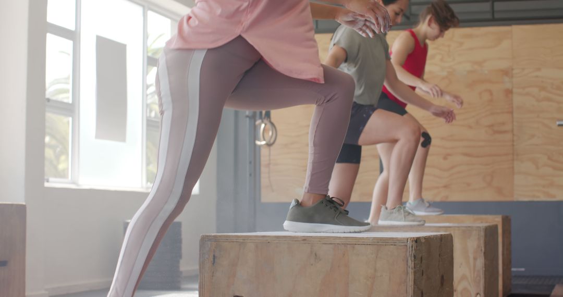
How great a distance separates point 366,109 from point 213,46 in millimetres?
1294

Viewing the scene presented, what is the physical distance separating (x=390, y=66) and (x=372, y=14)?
128 cm

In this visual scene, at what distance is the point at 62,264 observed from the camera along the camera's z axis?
412cm

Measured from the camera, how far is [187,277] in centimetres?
525

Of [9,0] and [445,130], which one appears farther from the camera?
[445,130]

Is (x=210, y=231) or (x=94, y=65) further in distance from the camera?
(x=210, y=231)

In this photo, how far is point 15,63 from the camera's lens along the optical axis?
3.77 meters

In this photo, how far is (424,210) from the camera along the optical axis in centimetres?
329

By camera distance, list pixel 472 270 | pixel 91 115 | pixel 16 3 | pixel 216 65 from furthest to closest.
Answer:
pixel 91 115 → pixel 16 3 → pixel 472 270 → pixel 216 65

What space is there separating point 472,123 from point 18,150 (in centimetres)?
331

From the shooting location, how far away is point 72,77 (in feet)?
14.4

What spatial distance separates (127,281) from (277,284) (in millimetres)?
346

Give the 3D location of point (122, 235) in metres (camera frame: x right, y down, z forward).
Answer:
(-1.15, 0.62, 4.73)

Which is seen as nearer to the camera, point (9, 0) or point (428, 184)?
point (9, 0)

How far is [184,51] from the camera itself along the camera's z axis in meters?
1.47

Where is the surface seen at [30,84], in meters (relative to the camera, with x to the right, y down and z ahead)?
(-1.44, -0.37, 3.77)

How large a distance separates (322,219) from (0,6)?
9.54 feet

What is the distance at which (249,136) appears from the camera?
5.30 m

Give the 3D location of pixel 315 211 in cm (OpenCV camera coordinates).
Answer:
(9, 16, 168)

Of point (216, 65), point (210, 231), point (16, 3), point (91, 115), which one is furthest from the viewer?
point (210, 231)

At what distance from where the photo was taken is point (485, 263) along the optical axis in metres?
2.46

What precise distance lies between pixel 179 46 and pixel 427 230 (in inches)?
52.7

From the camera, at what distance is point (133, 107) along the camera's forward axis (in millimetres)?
5156
